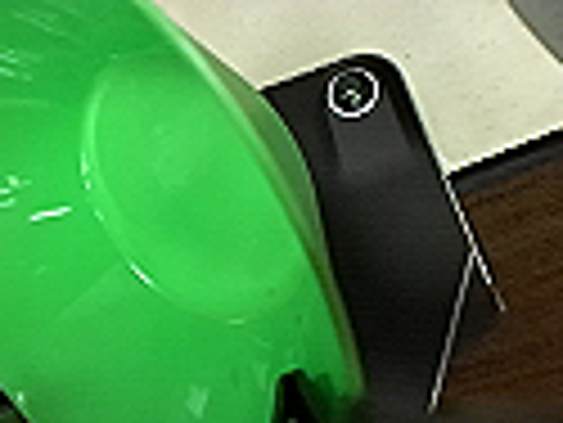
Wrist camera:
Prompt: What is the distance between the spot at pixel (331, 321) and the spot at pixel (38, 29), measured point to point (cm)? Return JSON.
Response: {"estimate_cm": 15.4}

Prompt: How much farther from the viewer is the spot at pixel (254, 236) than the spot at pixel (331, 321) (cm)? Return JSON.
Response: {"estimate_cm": 6.5}

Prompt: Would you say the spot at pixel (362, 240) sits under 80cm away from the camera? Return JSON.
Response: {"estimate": true}

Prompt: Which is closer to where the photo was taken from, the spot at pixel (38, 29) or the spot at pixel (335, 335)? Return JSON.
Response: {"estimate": "spot at pixel (335, 335)"}

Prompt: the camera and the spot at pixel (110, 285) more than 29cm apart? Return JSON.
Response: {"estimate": false}

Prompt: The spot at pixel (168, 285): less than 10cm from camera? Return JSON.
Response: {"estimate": false}

